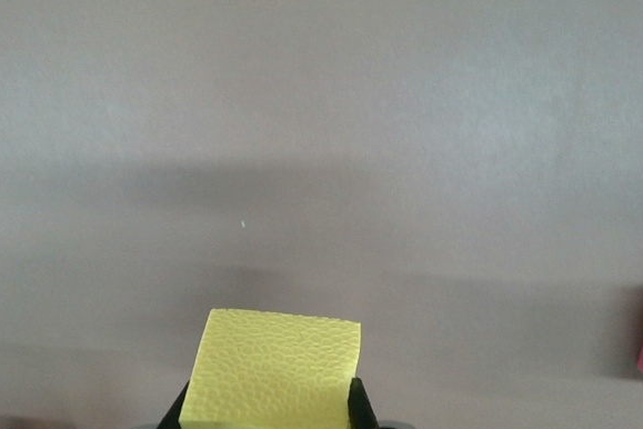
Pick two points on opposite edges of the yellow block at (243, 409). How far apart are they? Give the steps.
Actual size ≈ 5.0 cm
Endpoints: (183, 406), (348, 416)
Apparent size = √((348 − 183)² + (416 − 406)²) = 165 px
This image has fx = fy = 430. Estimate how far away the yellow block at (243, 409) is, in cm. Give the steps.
Depth = focal length × actual size ÷ apparent size = 430 × 5.0 ÷ 165 = 13.0 cm
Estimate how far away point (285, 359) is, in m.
0.14
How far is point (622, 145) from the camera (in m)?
0.25
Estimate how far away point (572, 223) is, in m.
0.27
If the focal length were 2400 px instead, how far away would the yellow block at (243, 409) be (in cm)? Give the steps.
Depth = focal length × actual size ÷ apparent size = 2400 × 5.0 ÷ 165 = 72.7 cm
